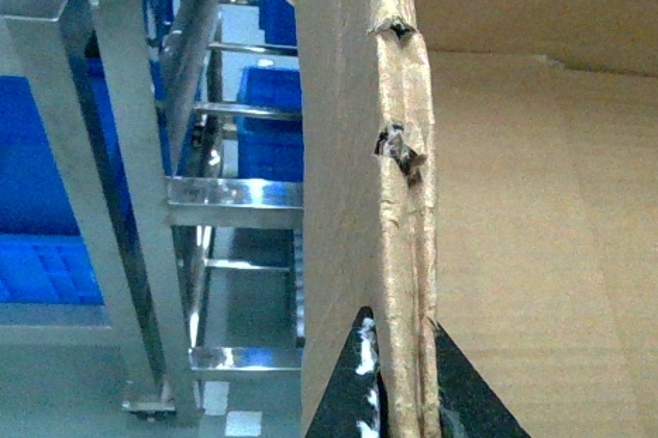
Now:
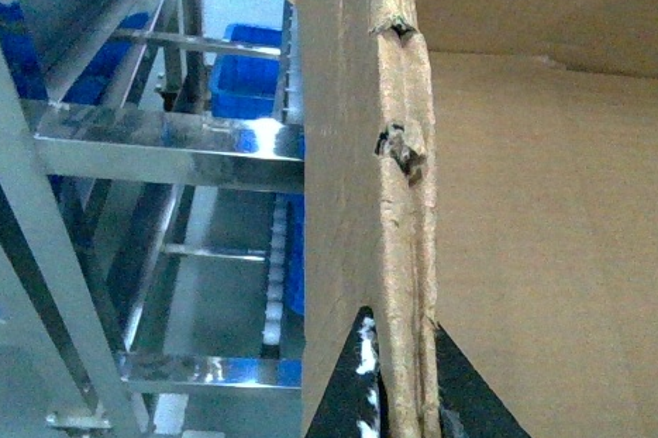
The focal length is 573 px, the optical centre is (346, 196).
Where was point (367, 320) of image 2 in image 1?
on the gripper
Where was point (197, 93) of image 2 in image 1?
[220, 126]
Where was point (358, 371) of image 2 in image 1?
on the gripper
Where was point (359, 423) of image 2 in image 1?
on the gripper
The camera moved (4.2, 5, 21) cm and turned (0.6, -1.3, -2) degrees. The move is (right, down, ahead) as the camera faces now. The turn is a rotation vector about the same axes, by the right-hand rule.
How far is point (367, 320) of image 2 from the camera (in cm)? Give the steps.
Match in image 1: it moves with the camera, so can't triangulate
Estimated depth: about 8.5 cm
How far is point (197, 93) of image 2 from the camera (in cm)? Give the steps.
Match in image 1: (220, 126)
Lens distortion: small
Corrected for the turn = (220, 126) rotated by (-0.6, 1.3, 2) degrees = (236, 128)
Shift in x = 236 - 197 = 39 px
Pixels from centre = 236 - 346 = -110 px
Depth = (focal length * move right - pixels from centre * move ahead) / shift = (573 * 4.2 - (-110) * 21) / 39 = (2406.6 - (-2310)) / 39 = 4716.6 / 39 = 120.9 cm
